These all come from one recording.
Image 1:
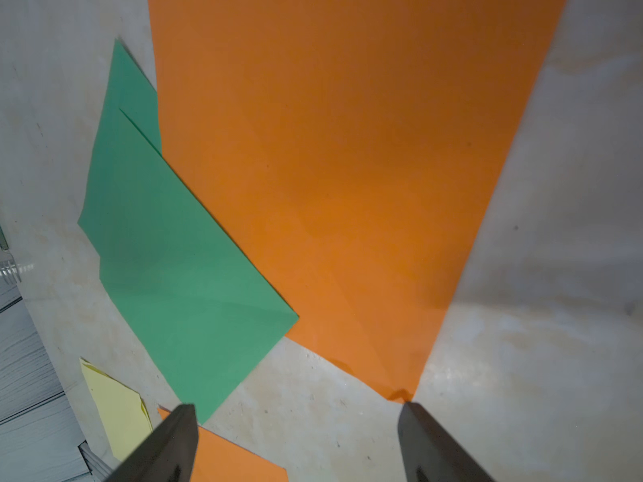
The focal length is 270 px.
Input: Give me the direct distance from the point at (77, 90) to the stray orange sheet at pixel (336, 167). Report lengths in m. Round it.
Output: 0.24 metres
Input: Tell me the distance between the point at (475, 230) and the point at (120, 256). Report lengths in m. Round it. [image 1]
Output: 0.30 metres
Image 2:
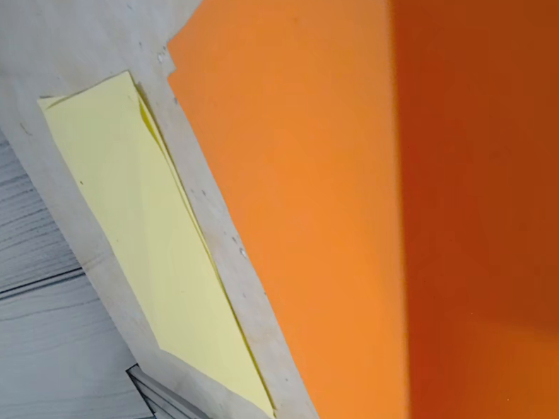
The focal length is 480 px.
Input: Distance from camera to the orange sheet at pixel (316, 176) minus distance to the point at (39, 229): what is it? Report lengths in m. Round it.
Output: -0.48 metres
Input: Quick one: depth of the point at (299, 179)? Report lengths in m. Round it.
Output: 0.16 metres
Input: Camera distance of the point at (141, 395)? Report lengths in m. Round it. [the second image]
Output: 0.68 metres
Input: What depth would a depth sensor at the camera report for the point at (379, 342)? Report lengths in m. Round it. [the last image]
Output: 0.16 metres
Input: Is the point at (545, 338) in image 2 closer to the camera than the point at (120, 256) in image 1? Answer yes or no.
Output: yes
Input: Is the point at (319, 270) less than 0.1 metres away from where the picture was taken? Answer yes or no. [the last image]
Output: no
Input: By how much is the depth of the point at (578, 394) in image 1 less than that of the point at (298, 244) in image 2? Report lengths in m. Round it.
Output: 0.08 metres
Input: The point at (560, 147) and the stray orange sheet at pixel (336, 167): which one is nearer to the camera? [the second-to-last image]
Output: the point at (560, 147)
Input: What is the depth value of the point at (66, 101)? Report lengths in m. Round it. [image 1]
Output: 0.22 metres
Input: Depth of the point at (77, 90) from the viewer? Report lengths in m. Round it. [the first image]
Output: 0.21 metres
